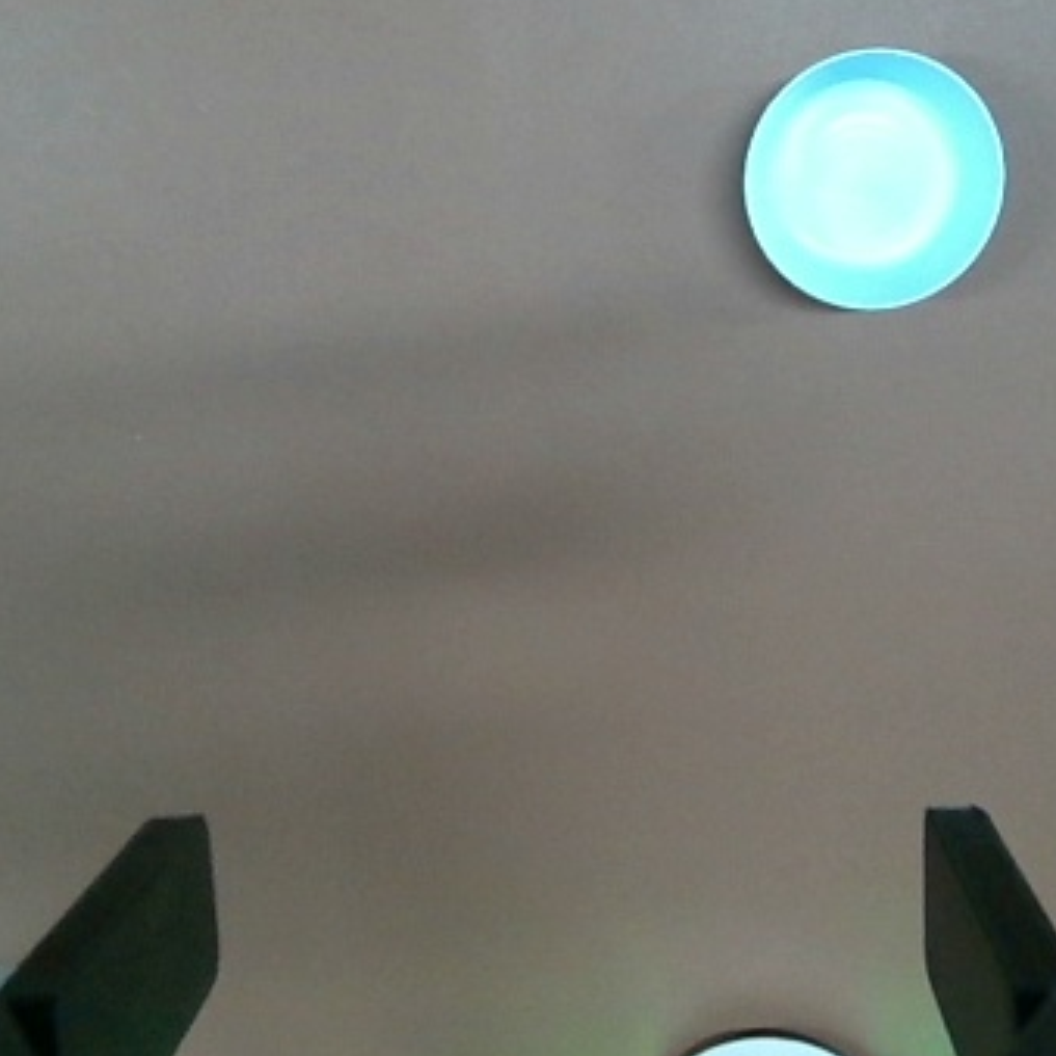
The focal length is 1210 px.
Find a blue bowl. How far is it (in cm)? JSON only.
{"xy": [870, 182], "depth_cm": 59.2}
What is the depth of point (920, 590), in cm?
64.4
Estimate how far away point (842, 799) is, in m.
0.675
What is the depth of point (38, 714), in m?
0.695
